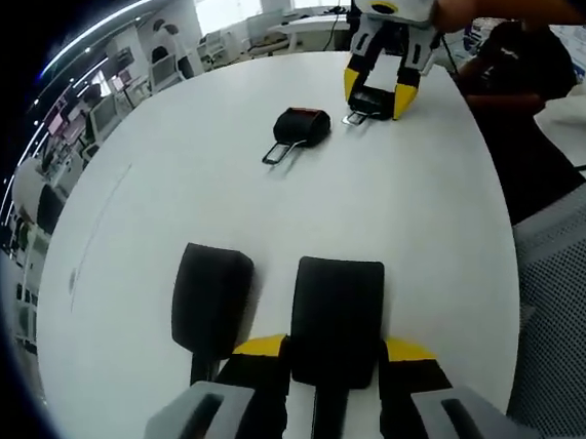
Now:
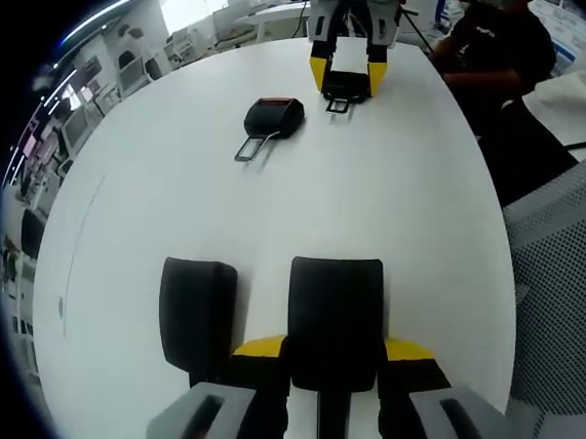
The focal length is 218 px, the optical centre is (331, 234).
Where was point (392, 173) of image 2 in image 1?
[409, 186]
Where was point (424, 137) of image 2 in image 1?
[442, 155]
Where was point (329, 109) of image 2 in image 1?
[354, 122]
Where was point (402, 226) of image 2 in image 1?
[415, 236]
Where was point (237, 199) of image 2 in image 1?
[261, 198]
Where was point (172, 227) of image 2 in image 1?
[196, 218]
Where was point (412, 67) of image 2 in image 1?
[436, 86]
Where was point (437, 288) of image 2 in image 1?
[444, 298]
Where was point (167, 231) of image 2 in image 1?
[191, 221]
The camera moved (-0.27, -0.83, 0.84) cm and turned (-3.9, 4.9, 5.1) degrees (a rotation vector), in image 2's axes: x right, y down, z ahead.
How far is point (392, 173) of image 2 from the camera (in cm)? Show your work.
Match in image 1: (409, 186)
Lens distortion: small
Without the rotation = (409, 186) rotated by (3.9, -4.9, -5.1) degrees = (385, 166)
Disparity in x = 385 − 392 = -7 px, too small to triangulate
Estimated depth ≈ 17.5 cm
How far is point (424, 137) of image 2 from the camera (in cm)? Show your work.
Match in image 1: (442, 155)
Lens distortion: too large to triangulate
Estimated depth ≈ 19.6 cm
